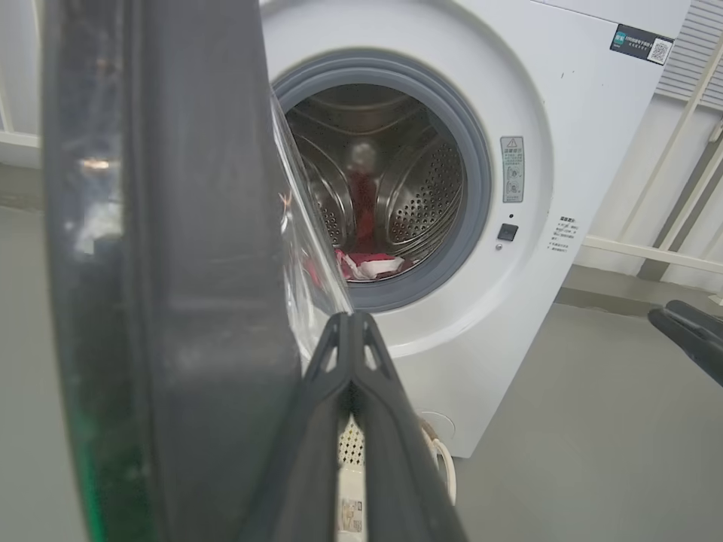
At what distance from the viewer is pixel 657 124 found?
1.40 meters

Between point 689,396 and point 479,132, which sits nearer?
point 479,132

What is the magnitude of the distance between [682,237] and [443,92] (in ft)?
5.87

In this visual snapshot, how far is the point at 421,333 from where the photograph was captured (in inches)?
22.89

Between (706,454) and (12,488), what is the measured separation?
1.44 meters

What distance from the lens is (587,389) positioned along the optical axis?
100.8 centimetres

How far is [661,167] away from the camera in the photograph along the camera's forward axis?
135.7cm

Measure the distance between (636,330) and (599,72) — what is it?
1.33m

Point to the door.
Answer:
(169, 264)

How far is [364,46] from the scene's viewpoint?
1.356 feet

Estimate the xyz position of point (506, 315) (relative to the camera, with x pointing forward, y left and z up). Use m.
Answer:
(0.543, -0.214, -0.067)

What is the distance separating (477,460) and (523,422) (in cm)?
18.7

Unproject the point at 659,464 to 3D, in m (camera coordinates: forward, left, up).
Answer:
(0.806, -0.683, -0.442)

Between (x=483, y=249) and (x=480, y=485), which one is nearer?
(x=483, y=249)

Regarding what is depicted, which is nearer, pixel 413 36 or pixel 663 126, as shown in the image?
pixel 413 36

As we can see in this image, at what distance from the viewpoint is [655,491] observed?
2.420 feet

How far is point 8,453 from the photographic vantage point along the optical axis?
556mm

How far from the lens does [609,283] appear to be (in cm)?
156.4
